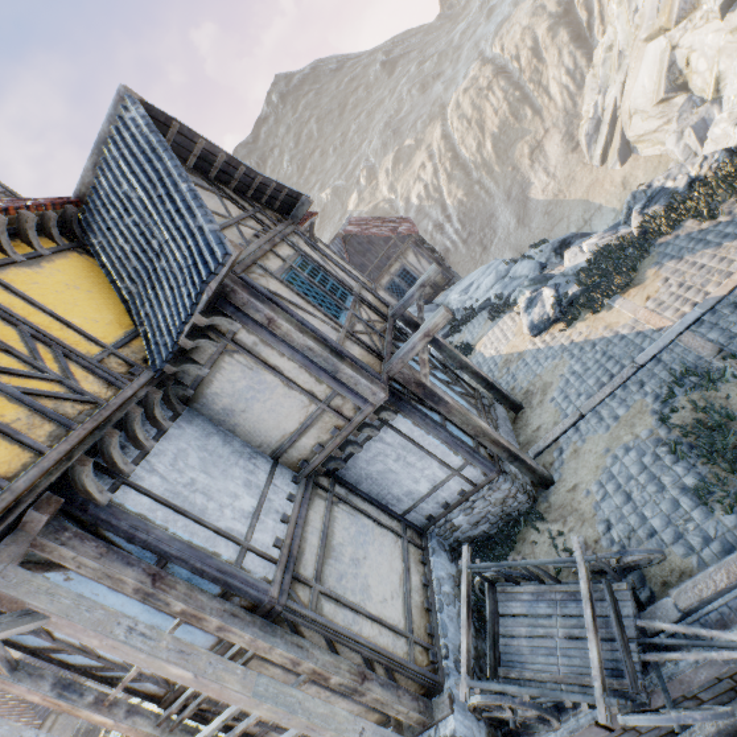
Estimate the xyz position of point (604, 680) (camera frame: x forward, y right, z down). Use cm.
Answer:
(435, 249, 329)

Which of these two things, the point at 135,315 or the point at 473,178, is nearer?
the point at 135,315

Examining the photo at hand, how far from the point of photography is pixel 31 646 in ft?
19.9

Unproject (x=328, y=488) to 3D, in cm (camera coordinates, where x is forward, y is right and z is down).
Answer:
(794, -73, 223)

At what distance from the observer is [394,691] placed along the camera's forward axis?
5949mm

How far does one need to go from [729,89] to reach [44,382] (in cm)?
3332

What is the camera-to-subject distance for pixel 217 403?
23.4 feet

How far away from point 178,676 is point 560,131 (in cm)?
4782

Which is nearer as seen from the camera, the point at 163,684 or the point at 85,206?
the point at 163,684

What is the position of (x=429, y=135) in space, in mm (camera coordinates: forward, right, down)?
(59913, 8923, -33391)

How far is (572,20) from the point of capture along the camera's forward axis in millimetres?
41760

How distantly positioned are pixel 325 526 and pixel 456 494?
2812mm

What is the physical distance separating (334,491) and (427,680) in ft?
10.7

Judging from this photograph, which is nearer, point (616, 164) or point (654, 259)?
point (654, 259)

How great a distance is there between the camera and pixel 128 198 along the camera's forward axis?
691cm

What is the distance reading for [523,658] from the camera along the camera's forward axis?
580 cm

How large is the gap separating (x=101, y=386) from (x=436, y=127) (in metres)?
64.8

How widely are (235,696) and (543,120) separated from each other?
50.3 m

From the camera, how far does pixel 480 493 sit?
8.22 metres

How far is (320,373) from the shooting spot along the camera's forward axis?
6.63 meters

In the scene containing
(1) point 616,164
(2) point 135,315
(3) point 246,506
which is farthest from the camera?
(1) point 616,164

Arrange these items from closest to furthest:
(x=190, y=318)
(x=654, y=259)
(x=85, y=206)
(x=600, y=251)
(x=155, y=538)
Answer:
(x=155, y=538) < (x=190, y=318) < (x=85, y=206) < (x=654, y=259) < (x=600, y=251)

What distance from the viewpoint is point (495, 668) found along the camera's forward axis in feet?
19.3
